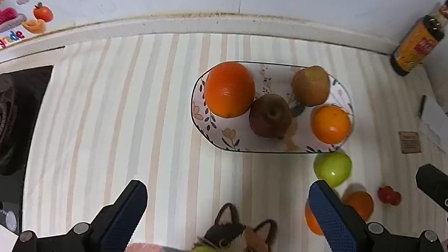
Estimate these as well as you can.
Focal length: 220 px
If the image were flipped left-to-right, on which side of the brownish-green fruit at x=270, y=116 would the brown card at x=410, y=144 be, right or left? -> left
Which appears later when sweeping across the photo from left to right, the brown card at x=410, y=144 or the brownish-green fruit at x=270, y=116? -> the brown card
